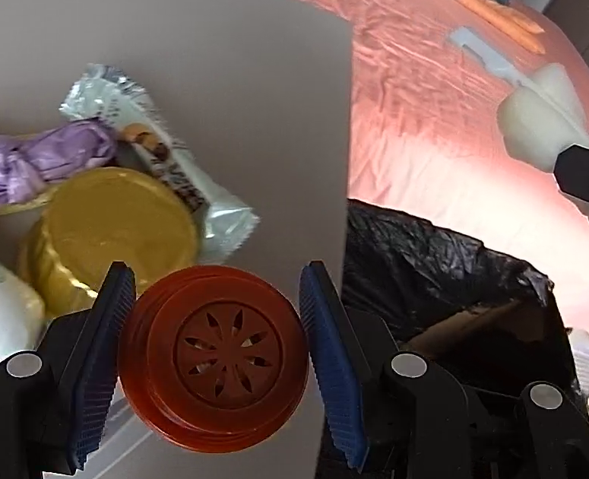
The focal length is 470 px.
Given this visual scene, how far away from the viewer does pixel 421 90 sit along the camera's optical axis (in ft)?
3.358

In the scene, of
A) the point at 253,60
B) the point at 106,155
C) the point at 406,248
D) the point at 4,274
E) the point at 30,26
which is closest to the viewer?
the point at 4,274

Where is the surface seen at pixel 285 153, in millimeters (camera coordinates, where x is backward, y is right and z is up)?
(-304, -6, 56)

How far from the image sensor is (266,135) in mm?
305

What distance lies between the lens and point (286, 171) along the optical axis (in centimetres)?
29.5

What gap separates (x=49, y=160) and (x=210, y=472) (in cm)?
15.3

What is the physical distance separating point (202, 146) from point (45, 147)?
0.361 ft

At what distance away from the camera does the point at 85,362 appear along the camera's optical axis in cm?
7.8

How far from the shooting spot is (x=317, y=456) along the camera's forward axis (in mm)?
209

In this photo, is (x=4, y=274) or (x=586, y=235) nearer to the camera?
(x=4, y=274)

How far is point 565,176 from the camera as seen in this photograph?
0.528 feet

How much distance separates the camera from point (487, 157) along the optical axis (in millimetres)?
992

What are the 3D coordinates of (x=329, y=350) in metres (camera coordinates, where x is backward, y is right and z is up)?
(-0.093, 0.007, -0.023)

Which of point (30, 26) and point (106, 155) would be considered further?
point (30, 26)

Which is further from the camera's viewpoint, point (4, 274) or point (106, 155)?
point (106, 155)

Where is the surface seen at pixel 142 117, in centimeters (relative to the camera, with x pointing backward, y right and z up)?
(-23.2, -8.0, 6.4)

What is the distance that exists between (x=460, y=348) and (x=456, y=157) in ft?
1.617

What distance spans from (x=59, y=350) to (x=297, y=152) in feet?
0.808

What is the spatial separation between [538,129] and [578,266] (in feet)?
3.952

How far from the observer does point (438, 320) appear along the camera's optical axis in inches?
22.26

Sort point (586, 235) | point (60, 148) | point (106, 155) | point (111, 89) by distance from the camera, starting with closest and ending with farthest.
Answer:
point (60, 148)
point (106, 155)
point (111, 89)
point (586, 235)

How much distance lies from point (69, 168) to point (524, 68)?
1.582m

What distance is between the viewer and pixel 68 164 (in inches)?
7.32
